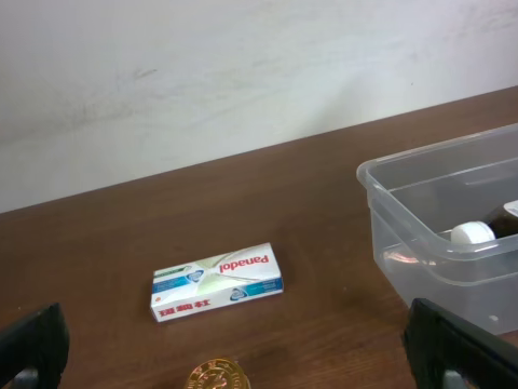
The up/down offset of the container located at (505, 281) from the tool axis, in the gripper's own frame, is 7.3 cm down.
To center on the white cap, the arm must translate right.
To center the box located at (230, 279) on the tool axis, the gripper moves 0.9 cm left and 14.1 cm down.
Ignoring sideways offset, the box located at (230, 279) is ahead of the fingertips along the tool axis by 18.8 cm.
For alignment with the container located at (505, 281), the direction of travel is right.
